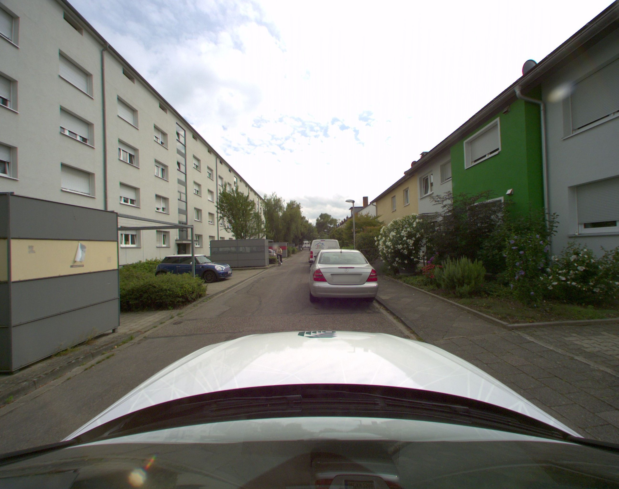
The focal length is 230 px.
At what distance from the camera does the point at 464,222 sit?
7.49 metres

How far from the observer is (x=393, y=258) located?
31.6ft

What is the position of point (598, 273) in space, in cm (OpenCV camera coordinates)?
(551, 58, 449)

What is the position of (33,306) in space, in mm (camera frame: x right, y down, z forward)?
(-3774, 845, 3114)

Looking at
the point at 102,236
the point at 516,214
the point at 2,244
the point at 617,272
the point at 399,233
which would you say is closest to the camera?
the point at 2,244

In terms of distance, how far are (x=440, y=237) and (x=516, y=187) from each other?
2650mm

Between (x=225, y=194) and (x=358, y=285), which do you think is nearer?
(x=358, y=285)

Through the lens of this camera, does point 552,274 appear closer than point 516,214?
Yes

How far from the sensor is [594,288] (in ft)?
14.8

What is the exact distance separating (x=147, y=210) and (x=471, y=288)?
798 inches

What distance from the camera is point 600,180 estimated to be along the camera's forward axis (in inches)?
226

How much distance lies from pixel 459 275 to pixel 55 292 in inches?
320

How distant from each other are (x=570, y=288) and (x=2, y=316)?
31.8 ft

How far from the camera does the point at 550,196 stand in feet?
22.1

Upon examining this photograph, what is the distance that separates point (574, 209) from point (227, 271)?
1314cm

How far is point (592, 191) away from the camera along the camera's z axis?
5906 millimetres

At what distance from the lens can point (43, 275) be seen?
3247mm

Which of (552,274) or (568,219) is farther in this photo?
(568,219)

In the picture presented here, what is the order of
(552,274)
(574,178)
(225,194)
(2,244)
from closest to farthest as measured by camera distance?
(2,244), (552,274), (574,178), (225,194)

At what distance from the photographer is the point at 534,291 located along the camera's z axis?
15.7 feet

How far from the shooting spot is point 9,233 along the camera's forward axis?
295 centimetres

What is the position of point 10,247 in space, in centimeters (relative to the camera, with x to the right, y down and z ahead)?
(-389, 6, 297)

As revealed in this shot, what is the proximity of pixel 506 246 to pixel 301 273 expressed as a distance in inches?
373
